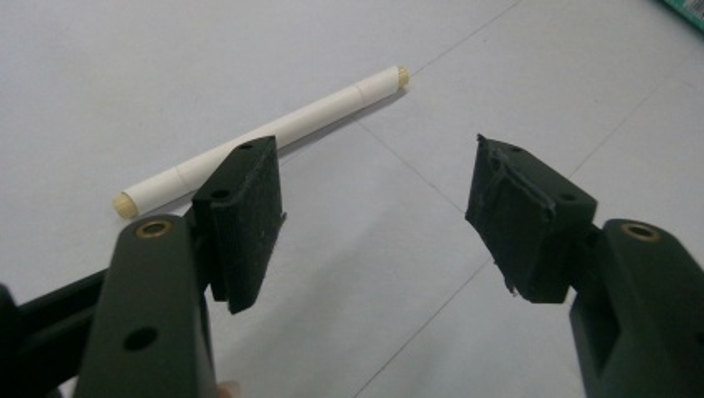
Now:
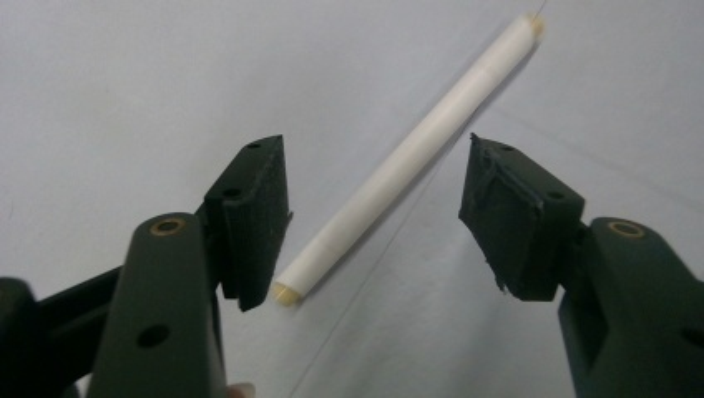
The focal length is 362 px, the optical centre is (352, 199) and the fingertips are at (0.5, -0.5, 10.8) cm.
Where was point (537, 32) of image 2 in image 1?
[403, 81]
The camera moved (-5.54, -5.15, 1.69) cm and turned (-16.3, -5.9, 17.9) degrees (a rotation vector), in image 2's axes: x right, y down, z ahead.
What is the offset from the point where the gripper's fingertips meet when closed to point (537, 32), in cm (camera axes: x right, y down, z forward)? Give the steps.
Same point in image 1: (403, 81)
Lens distortion: small
Corrected for the turn = (403, 81) rotated by (16.3, 5.9, -17.9) degrees = (389, -69)
Shift in x = 389 - 537 = -148 px
Pixels from centre = 389 - 352 = 37 px
Depth = (focal length * move right - pixels from centre * move ahead) / shift = (362 * (-5.54) - 37 * 1.69) / (-148) = (-2005.48 - 62.53) / (-148) = -2068.01 / (-148) = 14.0 cm
Right of the camera = (x - centre x) * depth / focal length = (537 - 352) * 14.0 / 362 = 7.2 cm
Down from the camera = (y - centre y) * depth / focal length = (32 - 199) * 14.0 / 362 = -6.5 cm
Offset = (right, down, depth) - fingertips = (7.2, -6.5, 14.0) - (0.5, -0.5, 10.8) = (6.7, -6.0, 3.2) cm
Between the fingers? no
